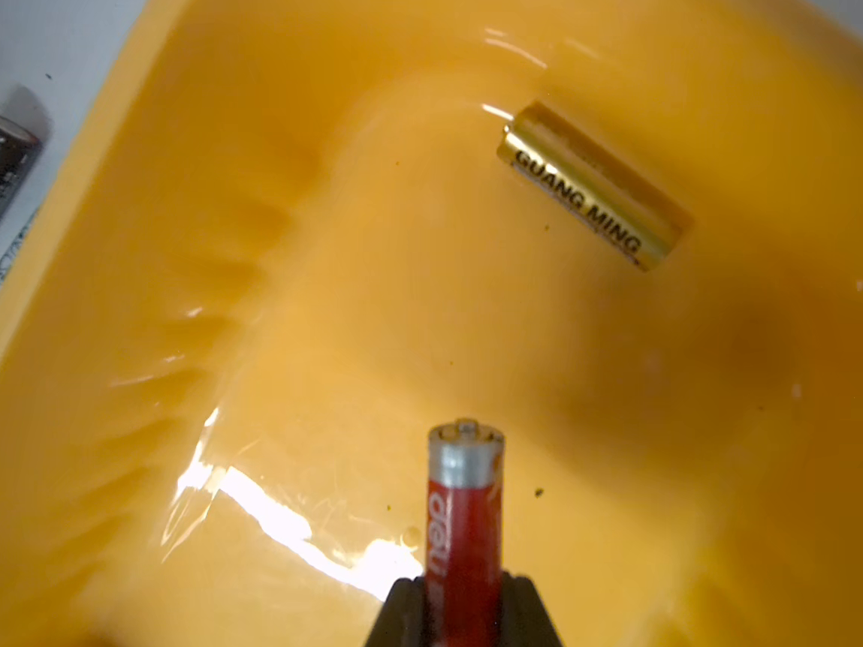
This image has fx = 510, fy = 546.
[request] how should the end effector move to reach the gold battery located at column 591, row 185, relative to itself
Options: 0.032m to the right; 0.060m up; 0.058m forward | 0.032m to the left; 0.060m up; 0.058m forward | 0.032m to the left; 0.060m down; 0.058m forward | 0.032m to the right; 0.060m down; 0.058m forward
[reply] 0.032m to the right; 0.060m up; 0.058m forward
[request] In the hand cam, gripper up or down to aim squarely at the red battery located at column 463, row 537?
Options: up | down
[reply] up
